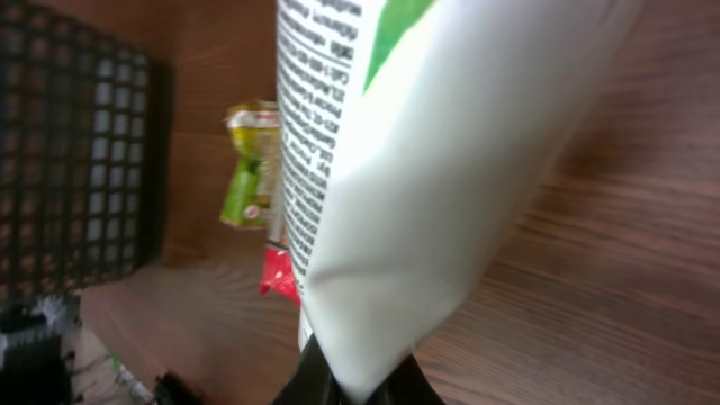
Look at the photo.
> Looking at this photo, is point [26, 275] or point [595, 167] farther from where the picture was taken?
My answer is point [26, 275].
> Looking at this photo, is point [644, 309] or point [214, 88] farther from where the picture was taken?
My answer is point [214, 88].
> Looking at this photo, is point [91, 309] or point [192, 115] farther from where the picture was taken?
My answer is point [91, 309].
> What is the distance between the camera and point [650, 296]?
About 8.4 in.
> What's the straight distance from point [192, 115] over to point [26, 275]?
It's about 11.1 in.
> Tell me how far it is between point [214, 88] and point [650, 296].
I'd say 20.2 in.
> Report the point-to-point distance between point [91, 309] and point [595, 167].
I'd say 36.6 in.
